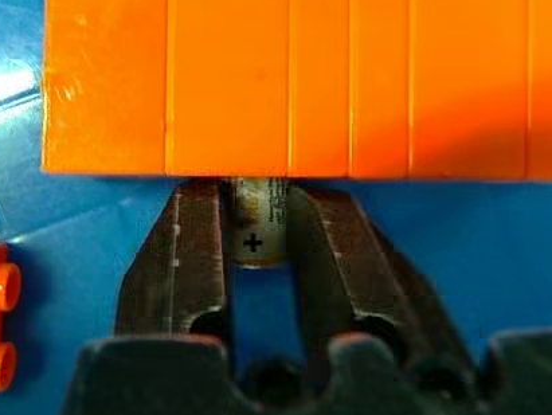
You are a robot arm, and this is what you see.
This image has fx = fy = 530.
So how far away from us is the point at (172, 183) in this picture?
0.103 metres.
Need depth of the point at (320, 70) from the camera.
0.082 metres.
The point at (36, 249): how much farther than the point at (270, 367)?
0.040 metres.
Could you work out the distance between the point at (320, 70) and the point at (259, 26)?
0.012 metres.
Give me the depth of the point at (152, 122).
0.078 metres.
Is the point at (259, 26) nearer to the point the photo was taken from than the point at (254, 328)?
Yes.
Based on this photo, what's the distance between the point at (152, 122) and the point at (254, 328)?
0.046 metres.
